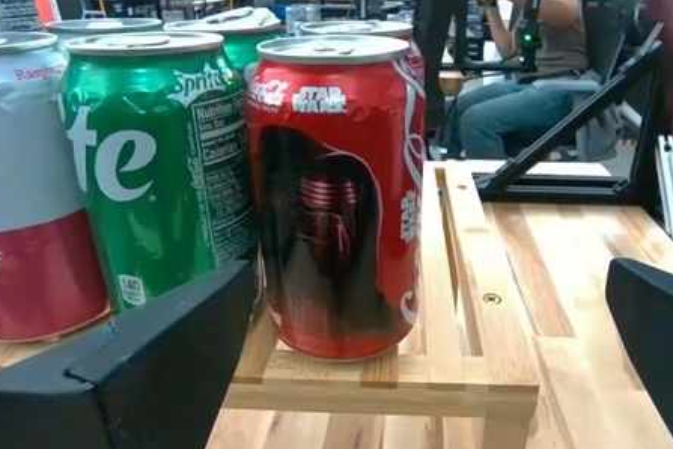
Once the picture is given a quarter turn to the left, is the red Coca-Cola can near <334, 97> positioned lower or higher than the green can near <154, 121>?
Higher
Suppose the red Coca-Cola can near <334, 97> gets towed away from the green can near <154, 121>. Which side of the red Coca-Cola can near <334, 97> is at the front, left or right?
Right
